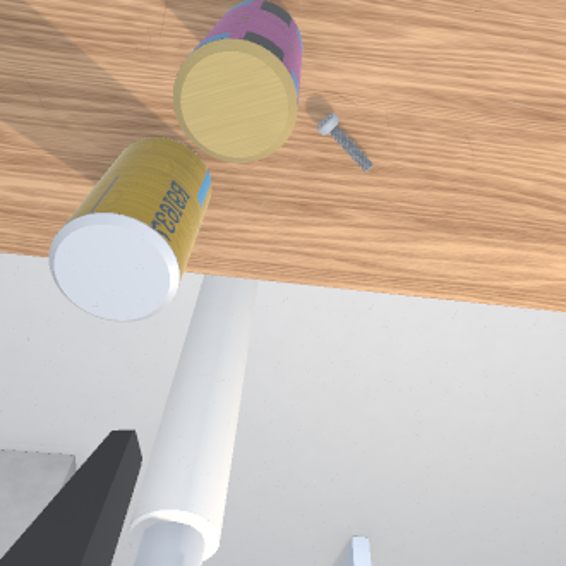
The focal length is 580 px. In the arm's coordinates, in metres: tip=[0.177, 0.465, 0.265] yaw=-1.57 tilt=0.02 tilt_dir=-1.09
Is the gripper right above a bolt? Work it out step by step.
Bolt: pixel (343, 139)
Going straight down, the gripper lands at: (332, 53)
Offset right in the image ≈ 0.006 m
Offset up in the image ≈ -0.052 m
Image right, in the arm's axes = (cos(yaw), sin(yaw)) = (cos(-1.57), sin(-1.57)) = (0.001, -1.000)
Image up, in the arm's axes = (-sin(yaw), cos(yaw)) = (1.000, 0.001)
Move = offset right * image right + offset up * image up = 0.006 * (0.001, -1.000) + (-0.052) * (1.000, 0.001) = (-0.052, -0.006) m
Target = tip + move = (0.177, 0.465) + (-0.052, -0.006) = (0.125, 0.459) m
Distance to move = sqrt((-0.052)^2 + (-0.006)^2) = 0.052 m
Lined up (within 0.02 m)? 0.052 >= 0.02, so no
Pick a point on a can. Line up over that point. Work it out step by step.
Can: pixel (242, 84)
Going straight down, the gripper lands at: (332, 53)
Offset right in the image ≈ -0.041 m
Offset up in the image ≈ 0.015 m (measured in the arm's xy plane; from this camera angle, the point appears below the landing spot)
Image right, in the arm's axes = (cos(yaw), sin(yaw)) = (cos(-1.57), sin(-1.57)) = (0.001, -1.000)
Image up, in the arm's axes = (-sin(yaw), cos(yaw)) = (1.000, 0.001)
Move = offset right * image right + offset up * image up = -0.041 * (0.001, -1.000) + 0.015 * (1.000, 0.001) = (0.015, 0.041) m
Target = tip + move = (0.177, 0.465) + (0.015, 0.041) = (0.192, 0.506) m
Distance to move = sqrt(0.015^2 + 0.041^2) = 0.044 m
Lined up before moving (within 0.02 m)? 0.044 >= 0.02, so no
